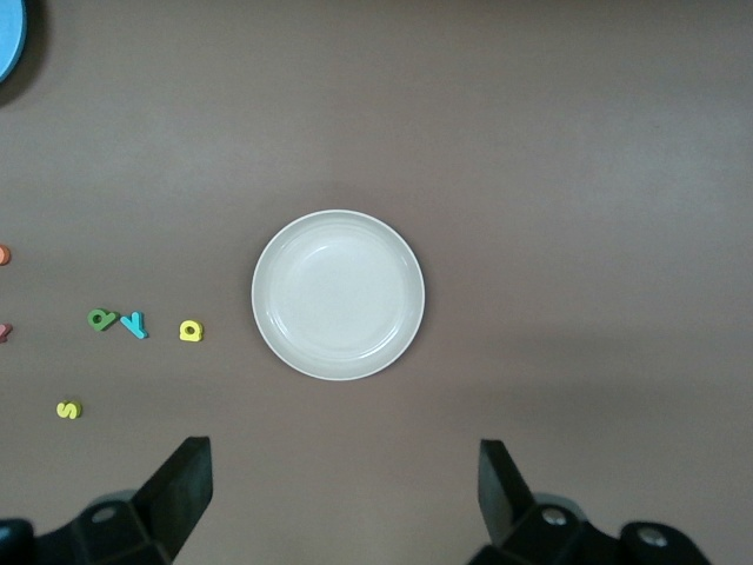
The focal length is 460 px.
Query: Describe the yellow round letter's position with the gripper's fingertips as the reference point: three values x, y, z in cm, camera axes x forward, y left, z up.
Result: (38.9, 21.8, 0.3)
